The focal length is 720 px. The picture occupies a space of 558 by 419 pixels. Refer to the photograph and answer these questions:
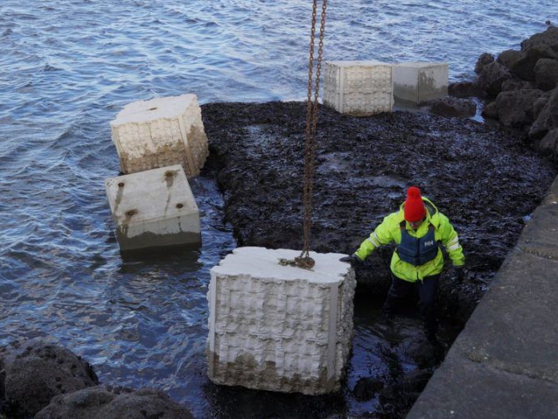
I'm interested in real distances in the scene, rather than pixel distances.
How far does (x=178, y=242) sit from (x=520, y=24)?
24.4 metres

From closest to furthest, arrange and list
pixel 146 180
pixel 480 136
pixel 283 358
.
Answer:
pixel 283 358 < pixel 146 180 < pixel 480 136

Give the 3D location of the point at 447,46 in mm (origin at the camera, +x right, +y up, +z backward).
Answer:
(6164, 5988, -26254)

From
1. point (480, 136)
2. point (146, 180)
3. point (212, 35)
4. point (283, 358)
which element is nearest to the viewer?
point (283, 358)

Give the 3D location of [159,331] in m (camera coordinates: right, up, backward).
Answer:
(-1.48, -1.51, -8.91)

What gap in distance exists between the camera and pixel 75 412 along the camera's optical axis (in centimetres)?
600

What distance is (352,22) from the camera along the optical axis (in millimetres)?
29158

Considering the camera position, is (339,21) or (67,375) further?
(339,21)

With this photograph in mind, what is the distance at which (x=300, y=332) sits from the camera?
6805mm

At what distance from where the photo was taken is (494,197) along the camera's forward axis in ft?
37.5

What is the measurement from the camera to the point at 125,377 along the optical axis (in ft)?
26.3

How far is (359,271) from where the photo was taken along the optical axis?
9.27 m

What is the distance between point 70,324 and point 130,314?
2.53 feet

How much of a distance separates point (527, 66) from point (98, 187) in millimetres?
12256

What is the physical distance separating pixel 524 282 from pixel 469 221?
325cm

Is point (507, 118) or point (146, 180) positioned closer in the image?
point (146, 180)

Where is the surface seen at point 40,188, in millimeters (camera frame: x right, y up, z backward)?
(-4616, 403, -13849)

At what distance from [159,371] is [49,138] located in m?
10.1

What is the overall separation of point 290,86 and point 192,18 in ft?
36.2

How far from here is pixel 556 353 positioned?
6.14 meters

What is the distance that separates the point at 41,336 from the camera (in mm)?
8842

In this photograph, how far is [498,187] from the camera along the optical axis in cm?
1186

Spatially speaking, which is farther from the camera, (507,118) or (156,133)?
(507,118)
